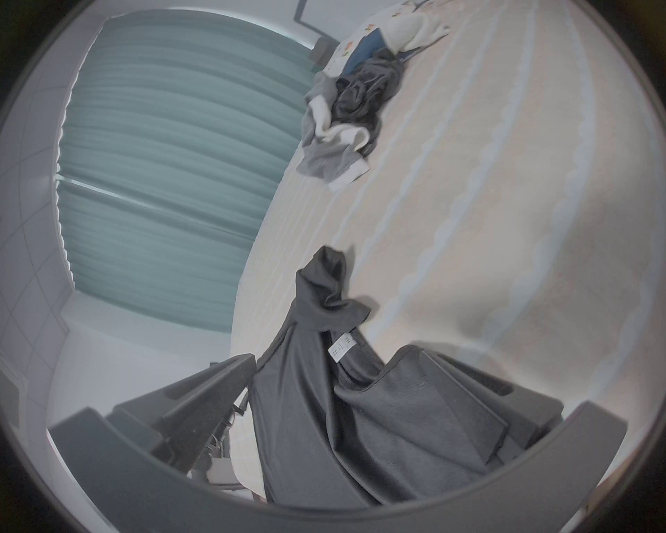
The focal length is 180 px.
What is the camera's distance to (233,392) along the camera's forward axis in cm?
6.7

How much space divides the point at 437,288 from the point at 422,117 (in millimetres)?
229

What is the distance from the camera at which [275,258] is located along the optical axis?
57.4cm

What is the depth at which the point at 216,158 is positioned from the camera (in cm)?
113.5

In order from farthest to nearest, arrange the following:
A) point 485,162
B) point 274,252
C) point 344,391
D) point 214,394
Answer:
1. point 274,252
2. point 344,391
3. point 485,162
4. point 214,394

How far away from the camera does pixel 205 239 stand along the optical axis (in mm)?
1500

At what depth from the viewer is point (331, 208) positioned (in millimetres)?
333

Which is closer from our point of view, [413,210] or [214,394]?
[214,394]

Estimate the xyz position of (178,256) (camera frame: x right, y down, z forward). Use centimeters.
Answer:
(-156.7, -10.3, 148.9)

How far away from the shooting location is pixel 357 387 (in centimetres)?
15.8

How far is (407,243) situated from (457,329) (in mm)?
93

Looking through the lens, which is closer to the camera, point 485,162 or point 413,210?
point 485,162

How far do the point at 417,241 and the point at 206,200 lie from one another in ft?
5.644

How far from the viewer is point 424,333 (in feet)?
0.435

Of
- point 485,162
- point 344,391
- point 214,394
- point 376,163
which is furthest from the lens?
point 376,163

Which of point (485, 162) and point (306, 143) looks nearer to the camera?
point (485, 162)

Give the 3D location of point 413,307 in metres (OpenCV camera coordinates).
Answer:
(0.071, 0.036, 0.148)

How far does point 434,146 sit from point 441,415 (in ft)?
0.817

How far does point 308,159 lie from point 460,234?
11.82 inches

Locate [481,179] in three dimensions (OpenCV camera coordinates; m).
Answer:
(0.126, -0.073, 0.115)

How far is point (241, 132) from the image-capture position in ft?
3.564

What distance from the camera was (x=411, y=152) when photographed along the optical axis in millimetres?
191

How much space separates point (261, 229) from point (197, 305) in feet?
5.291
